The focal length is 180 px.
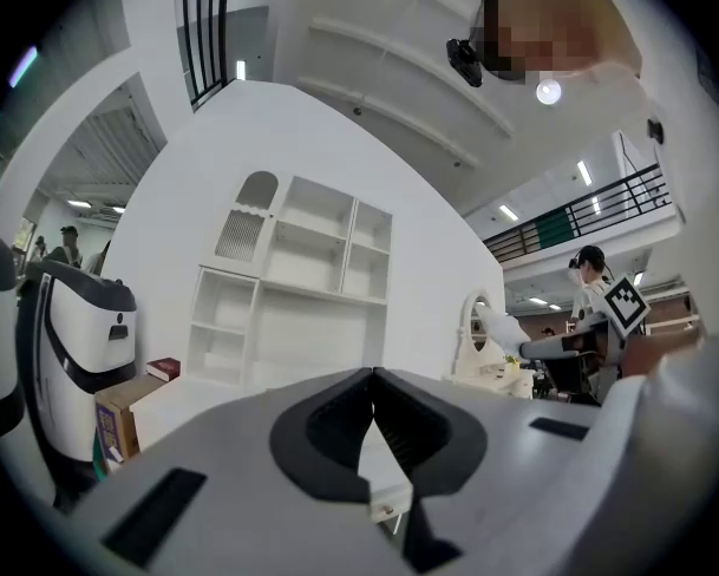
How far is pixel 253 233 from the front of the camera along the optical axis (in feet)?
2.561

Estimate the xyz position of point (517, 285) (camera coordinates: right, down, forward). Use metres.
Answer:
(4.369, -0.059, 3.907)

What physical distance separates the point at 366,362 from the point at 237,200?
1.214 meters

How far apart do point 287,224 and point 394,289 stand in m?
0.863

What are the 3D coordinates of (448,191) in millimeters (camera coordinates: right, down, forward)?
(2661, -2923, 4614)

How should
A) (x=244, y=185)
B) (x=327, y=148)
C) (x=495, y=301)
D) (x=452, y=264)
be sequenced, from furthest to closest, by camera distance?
(x=495, y=301) → (x=452, y=264) → (x=327, y=148) → (x=244, y=185)

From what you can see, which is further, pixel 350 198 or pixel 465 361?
pixel 465 361

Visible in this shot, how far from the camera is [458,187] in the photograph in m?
4.619

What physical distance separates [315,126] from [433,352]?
2384 millimetres

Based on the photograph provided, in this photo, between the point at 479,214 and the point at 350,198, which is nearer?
the point at 350,198

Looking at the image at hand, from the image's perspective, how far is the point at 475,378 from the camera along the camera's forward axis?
1.241m

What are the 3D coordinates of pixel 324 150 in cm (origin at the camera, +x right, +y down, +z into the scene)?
(-32.9, -122.5, 133.7)

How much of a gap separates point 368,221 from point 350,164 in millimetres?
647

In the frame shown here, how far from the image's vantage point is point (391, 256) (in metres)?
1.100

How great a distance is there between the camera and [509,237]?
3676 mm

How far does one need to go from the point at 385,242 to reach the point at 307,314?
70.2 centimetres

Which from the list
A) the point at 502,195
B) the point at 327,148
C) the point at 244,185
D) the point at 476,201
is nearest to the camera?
the point at 244,185

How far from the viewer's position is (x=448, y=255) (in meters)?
1.648

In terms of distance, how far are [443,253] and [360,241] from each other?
0.874 meters

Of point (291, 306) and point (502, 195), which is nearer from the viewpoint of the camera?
point (291, 306)

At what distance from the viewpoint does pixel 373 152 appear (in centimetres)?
155.9

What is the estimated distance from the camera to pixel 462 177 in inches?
174.68

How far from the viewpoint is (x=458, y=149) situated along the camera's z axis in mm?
3936
